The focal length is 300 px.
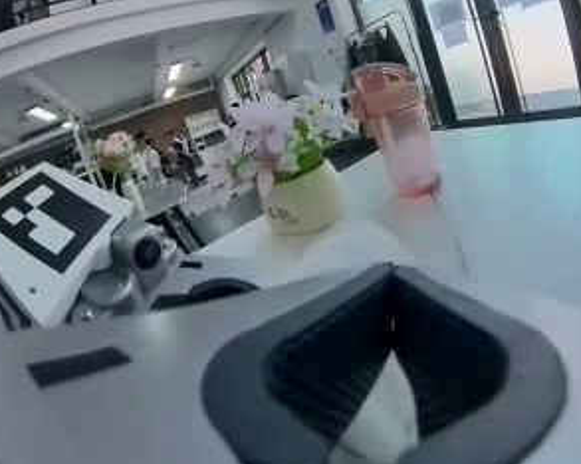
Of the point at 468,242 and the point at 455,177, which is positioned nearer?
the point at 468,242

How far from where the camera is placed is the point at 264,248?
441 millimetres

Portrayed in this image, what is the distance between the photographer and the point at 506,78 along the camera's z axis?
1.891 m

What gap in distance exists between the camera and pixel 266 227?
0.504m

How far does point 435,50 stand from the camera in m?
2.335

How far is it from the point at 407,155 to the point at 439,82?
2.848 meters

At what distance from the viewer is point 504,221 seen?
9.89 inches

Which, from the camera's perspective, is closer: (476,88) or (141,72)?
(476,88)

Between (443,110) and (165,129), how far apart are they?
220.50 inches

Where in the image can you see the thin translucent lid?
[361, 451]

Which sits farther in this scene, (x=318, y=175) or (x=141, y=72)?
(x=141, y=72)

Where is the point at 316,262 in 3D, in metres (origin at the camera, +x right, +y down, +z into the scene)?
(0.028, 0.035, 0.354)

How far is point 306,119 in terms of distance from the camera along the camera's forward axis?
0.354m

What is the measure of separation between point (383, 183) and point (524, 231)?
0.266 metres

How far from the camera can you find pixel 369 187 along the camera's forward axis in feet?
1.557

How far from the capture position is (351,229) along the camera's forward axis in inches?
15.19

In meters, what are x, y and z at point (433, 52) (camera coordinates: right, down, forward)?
(1.341, -1.733, 2.351)

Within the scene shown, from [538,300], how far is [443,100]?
3.071 meters
